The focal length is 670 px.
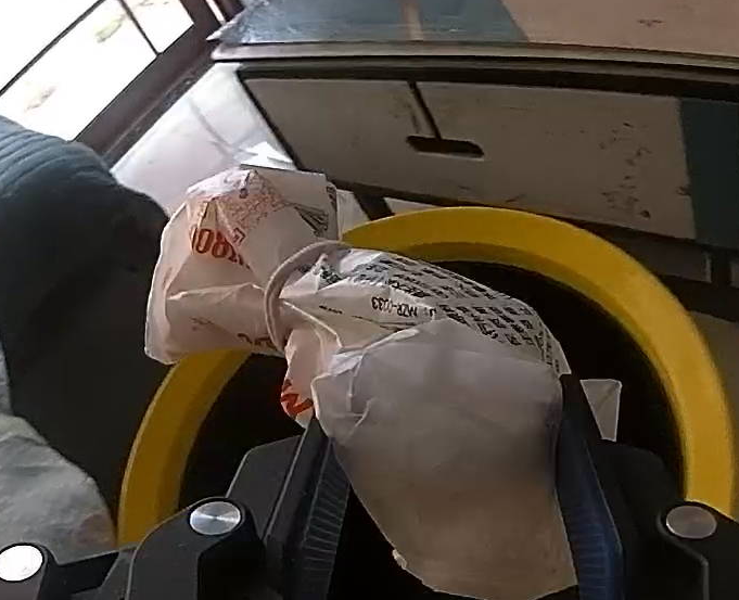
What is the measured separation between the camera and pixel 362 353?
0.104 m

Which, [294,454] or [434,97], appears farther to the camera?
[434,97]

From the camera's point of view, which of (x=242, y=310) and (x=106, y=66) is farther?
(x=106, y=66)

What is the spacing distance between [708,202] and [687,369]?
1.364 ft

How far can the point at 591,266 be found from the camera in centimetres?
27.7

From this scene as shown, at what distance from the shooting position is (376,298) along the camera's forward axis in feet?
0.405

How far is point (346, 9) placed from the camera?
73.3cm

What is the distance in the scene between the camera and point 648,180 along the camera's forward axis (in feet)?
1.979

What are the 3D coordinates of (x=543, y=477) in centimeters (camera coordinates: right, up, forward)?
(2.7, -2.9, 10.2)

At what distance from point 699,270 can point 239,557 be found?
2.346ft

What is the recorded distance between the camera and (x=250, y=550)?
78mm

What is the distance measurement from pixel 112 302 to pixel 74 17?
1.271 meters

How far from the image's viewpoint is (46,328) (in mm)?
794

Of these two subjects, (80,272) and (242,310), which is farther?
(80,272)

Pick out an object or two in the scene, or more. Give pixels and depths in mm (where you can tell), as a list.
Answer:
- yellow-rimmed bin (687, 321)
- low worktop (676, 16): 478 mm
- tied white plastic bag (427, 386): 101 mm

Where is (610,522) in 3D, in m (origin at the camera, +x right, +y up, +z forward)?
(0.029, -0.028, 0.076)

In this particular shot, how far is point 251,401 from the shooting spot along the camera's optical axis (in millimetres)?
350

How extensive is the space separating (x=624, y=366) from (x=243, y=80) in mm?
720
